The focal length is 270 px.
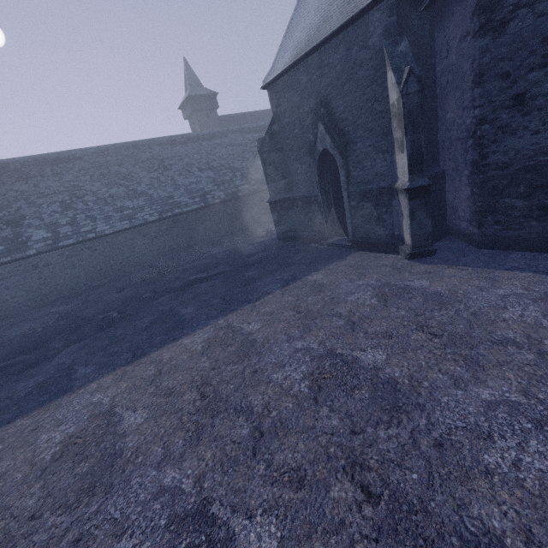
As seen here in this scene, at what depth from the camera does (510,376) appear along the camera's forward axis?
4137 mm

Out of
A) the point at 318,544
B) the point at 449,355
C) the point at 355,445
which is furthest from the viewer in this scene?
the point at 449,355

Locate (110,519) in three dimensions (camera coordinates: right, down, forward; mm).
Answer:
(-2141, 3219, 3596)

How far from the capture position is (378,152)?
964cm

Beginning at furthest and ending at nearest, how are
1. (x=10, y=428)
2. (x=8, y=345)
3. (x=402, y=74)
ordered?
(x=8, y=345) → (x=402, y=74) → (x=10, y=428)

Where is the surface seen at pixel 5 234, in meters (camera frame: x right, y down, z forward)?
(-15.46, -2.29, 15.78)

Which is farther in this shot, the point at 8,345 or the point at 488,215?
the point at 8,345

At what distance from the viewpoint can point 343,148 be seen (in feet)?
35.3

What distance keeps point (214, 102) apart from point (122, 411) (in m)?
40.0

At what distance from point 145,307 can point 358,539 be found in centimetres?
1032

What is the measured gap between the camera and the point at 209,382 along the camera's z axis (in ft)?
18.8

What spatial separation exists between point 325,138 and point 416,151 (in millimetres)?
4108

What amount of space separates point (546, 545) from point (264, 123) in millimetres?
31864

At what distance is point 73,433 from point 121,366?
2019mm

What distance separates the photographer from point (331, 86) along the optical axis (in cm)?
1019

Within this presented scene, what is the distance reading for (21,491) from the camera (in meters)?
4.34

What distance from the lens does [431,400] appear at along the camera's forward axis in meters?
4.09

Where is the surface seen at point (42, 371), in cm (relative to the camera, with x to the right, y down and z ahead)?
(-680, 285, 805)

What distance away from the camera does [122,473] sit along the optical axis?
418cm

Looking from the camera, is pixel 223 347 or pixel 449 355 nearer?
pixel 449 355

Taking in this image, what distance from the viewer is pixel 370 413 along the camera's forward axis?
4129 millimetres

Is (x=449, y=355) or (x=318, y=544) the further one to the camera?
(x=449, y=355)

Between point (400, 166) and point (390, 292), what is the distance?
4255 mm
